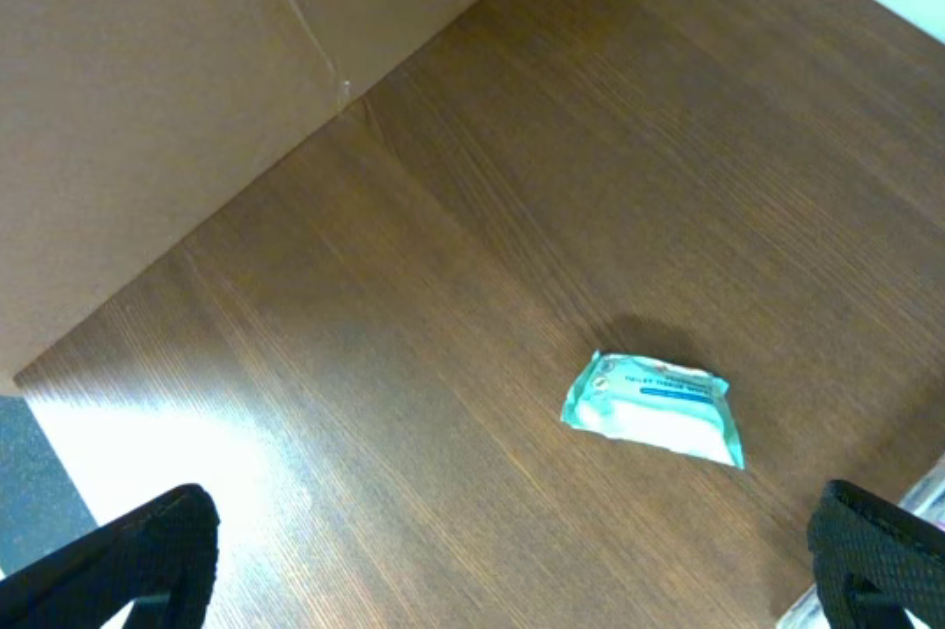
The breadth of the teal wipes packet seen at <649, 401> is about 6 centimetres.
